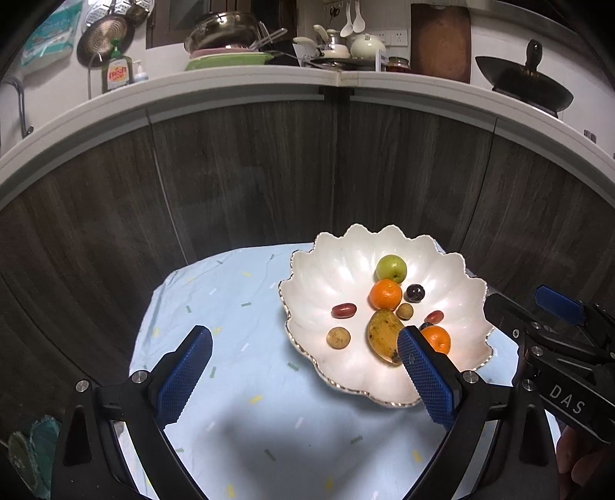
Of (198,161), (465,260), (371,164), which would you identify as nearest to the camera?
(198,161)

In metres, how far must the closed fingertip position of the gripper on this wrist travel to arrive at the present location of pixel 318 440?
0.16

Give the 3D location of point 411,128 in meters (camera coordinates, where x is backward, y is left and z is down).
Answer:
(-0.398, -0.223, -0.275)

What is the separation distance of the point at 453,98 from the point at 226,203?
490mm

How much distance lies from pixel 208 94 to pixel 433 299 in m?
0.50

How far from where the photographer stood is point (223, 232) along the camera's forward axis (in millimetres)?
479

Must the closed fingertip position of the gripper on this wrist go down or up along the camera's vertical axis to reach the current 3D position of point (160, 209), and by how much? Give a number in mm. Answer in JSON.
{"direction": "up", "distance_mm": 127}

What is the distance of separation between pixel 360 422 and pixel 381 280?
189mm

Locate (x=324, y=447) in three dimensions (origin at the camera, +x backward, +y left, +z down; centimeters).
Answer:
(-18.3, -2.0, 18.9)

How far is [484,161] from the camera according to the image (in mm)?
312

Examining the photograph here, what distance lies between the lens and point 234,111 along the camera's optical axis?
0.36 m

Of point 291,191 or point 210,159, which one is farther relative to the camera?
point 291,191

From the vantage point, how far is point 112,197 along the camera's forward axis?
11.02 inches

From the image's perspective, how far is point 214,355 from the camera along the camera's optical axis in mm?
265

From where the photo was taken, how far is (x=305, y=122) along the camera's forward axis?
0.48m

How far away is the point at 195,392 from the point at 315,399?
5.46 inches

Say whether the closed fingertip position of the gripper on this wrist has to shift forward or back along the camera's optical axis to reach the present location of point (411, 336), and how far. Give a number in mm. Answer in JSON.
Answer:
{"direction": "back", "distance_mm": 35}

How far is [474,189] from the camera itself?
355 mm

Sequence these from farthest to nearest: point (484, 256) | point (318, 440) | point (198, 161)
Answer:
point (484, 256) → point (198, 161) → point (318, 440)

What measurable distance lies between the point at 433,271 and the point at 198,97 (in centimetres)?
48.4

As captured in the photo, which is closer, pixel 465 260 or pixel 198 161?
pixel 198 161

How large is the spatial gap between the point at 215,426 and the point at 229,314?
160 mm

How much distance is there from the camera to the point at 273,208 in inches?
21.36

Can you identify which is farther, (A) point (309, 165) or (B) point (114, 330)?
(A) point (309, 165)

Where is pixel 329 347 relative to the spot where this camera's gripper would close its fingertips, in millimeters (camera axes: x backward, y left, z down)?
(-138, -31, 69)

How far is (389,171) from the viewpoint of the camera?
1.624ft

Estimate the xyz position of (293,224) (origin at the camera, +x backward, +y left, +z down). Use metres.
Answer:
(-0.617, 0.027, -0.096)
